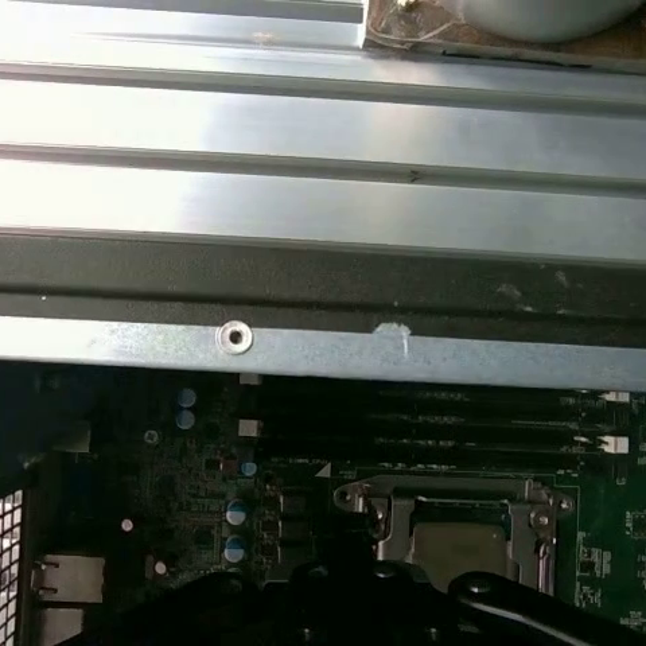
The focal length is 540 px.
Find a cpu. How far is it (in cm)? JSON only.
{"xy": [456, 543], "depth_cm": 21.7}
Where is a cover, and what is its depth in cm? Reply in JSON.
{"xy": [393, 501], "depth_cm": 21.8}
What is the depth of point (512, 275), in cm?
7.9
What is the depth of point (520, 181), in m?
0.258
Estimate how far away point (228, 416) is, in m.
0.225
